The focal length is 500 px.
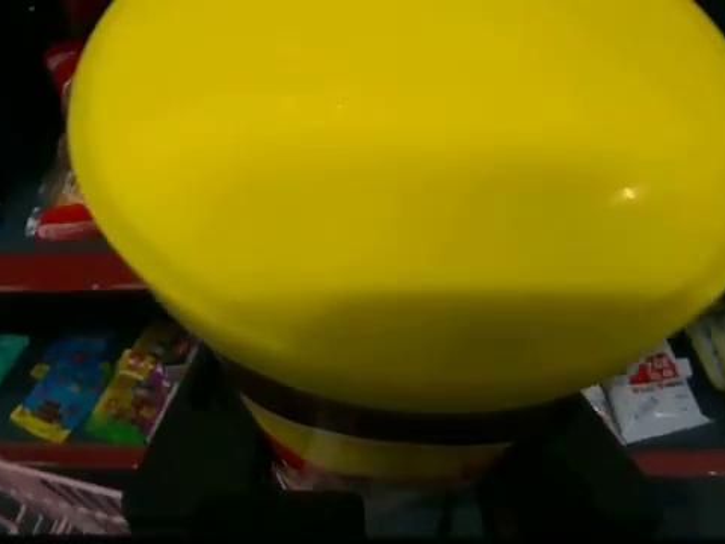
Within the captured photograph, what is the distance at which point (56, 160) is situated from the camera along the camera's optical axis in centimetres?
50.1

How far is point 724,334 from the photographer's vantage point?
866mm

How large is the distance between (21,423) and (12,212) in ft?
1.374

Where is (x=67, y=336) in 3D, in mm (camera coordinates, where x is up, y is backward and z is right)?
(-120, -877, -556)

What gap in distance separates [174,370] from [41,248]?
37.6 cm

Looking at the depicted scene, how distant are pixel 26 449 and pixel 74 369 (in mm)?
145

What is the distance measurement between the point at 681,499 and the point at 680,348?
415mm

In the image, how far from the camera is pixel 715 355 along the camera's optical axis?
0.861m

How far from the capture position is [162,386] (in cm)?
79.2

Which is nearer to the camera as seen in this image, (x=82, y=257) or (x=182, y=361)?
(x=82, y=257)

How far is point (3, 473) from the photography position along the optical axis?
50.9 centimetres

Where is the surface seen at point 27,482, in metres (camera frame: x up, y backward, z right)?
(-0.235, -0.511, -0.372)

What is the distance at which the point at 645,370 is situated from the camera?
0.802m

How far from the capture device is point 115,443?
731 millimetres

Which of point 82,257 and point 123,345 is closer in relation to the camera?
point 82,257

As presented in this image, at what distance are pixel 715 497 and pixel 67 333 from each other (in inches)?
53.61

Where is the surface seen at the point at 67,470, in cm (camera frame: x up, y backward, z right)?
(-32.3, -75.3, -48.0)

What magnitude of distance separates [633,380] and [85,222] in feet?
2.625

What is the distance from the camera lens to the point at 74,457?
0.737 metres

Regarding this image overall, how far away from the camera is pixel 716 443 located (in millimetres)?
766
